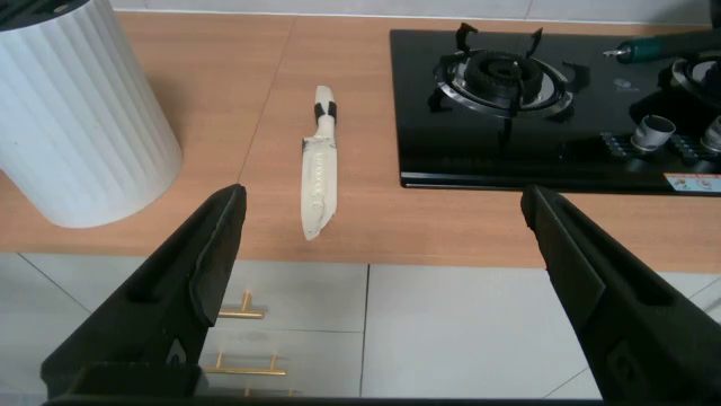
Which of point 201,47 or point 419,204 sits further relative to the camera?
point 201,47

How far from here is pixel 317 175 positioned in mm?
411

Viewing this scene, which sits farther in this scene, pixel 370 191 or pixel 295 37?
pixel 295 37

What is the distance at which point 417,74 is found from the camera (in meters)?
0.549

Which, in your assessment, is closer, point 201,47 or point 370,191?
point 370,191

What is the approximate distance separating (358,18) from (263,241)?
49.2 centimetres

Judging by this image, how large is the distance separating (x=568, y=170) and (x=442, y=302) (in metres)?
0.218

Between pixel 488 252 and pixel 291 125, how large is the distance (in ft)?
0.935

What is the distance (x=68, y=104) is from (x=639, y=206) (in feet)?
1.885

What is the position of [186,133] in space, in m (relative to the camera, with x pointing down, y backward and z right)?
(-0.088, -0.463, -0.219)

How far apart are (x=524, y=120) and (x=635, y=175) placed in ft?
0.477

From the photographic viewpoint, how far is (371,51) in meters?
0.598

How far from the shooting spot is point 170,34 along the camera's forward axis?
62.1 centimetres

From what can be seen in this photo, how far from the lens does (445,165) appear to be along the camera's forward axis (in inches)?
17.27

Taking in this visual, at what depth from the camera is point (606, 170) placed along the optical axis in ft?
1.440

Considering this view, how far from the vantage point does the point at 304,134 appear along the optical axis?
1.530ft

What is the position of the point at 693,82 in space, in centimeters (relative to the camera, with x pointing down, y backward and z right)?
(-17.7, -53.8, 49.1)

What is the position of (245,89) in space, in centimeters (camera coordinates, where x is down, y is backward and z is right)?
(-16.1, -52.2, -16.3)

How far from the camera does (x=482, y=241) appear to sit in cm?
37.9

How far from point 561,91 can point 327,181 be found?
14.96 inches

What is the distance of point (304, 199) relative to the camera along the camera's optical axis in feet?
1.295
